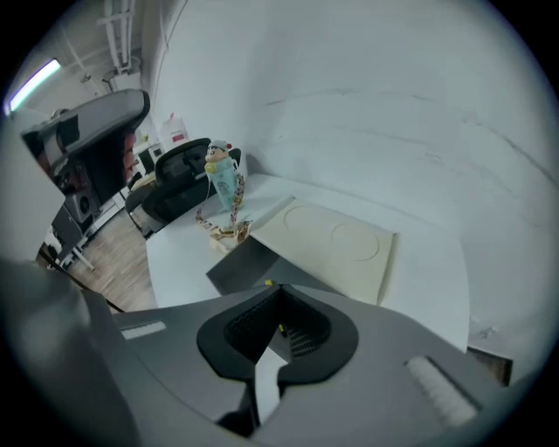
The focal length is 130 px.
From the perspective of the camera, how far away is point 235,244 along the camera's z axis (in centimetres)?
32.1

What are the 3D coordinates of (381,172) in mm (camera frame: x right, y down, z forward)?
(286, -135, 307)

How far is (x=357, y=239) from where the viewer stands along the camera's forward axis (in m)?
0.197

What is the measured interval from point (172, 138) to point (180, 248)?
143.9 cm

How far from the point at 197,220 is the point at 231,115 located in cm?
56.9

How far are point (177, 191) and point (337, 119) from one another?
23.58 inches

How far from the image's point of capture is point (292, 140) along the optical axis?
1.453ft

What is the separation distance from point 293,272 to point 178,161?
0.597 metres

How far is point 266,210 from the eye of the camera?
16.41 inches

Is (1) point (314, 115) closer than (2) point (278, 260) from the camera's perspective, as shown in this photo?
No

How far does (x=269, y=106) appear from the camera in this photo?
41.0 centimetres

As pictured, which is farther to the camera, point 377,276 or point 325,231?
point 325,231

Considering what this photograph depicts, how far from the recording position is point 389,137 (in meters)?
0.242

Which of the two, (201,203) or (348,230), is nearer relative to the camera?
(348,230)

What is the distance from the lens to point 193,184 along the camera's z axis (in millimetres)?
460

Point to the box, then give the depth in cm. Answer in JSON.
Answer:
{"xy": [250, 263], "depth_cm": 26.3}

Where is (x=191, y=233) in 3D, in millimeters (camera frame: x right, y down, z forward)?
(-285, 43, 378)

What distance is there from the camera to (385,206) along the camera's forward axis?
34.7 cm
